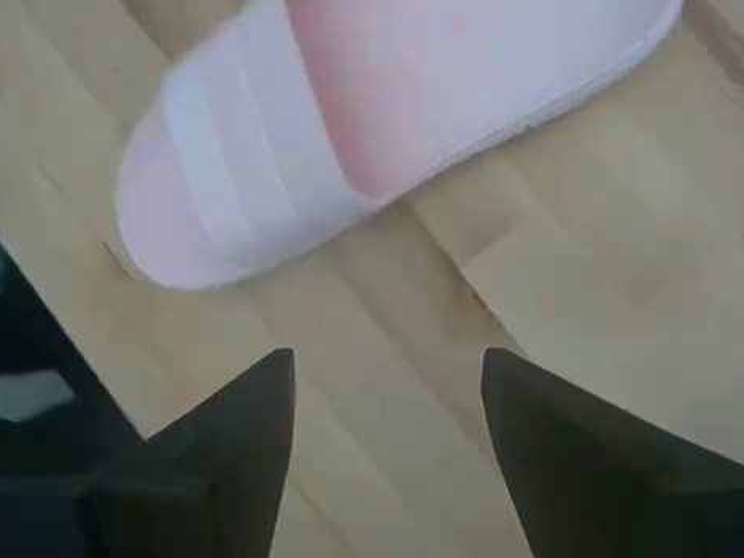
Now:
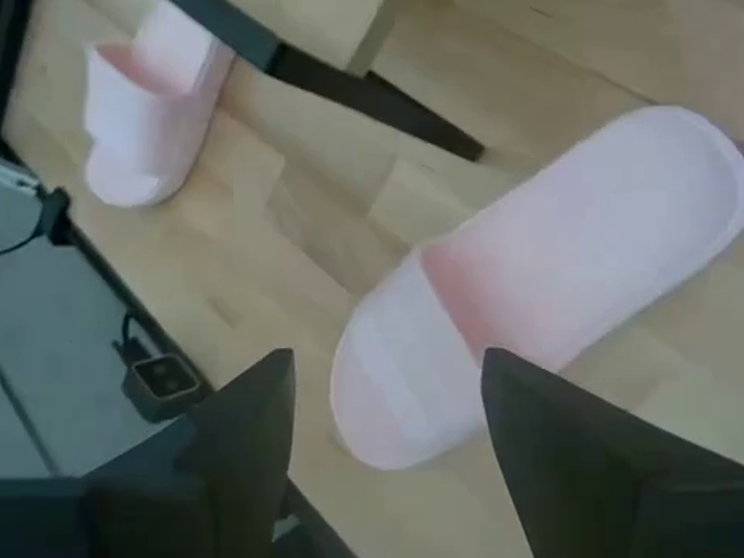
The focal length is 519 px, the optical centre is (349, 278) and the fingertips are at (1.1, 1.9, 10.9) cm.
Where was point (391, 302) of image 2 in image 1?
[227, 49]
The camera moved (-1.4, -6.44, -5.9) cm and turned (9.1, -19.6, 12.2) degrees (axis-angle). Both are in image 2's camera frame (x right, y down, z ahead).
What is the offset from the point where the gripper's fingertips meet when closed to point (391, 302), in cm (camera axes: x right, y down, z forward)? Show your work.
In image 1: (227, 49)
Lens distortion: small
Corrected for the turn = (227, 49) rotated by (-9.1, 19.6, -12.2) degrees = (374, 157)
Parallax in y = 157 - 302 = -145 px
Pixels from centre = 157 - 278 = -121 px
Depth = (focal length * move down - pixels from centre * move ahead) / parallax = (519 * (-6.44) - (-121) * (-5.9)) / (-145) = (-3342.36 - 713.9) / (-145) = -4056.26 / (-145) = 28.0 cm
Right of the camera = (x - centre x) * depth / focal length = (391 - 349) * 28.0 / 519 = 2.3 cm
Down from the camera = (y - centre y) * depth / focal length = (302 - 278) * 28.0 / 519 = 1.3 cm
Offset = (right, down, depth) - fingertips = (2.3, 1.3, 28.0) - (1.1, 1.9, 10.9) = (1.2, -0.6, 17.1) cm
If I closed now, would that point be between the fingertips? no
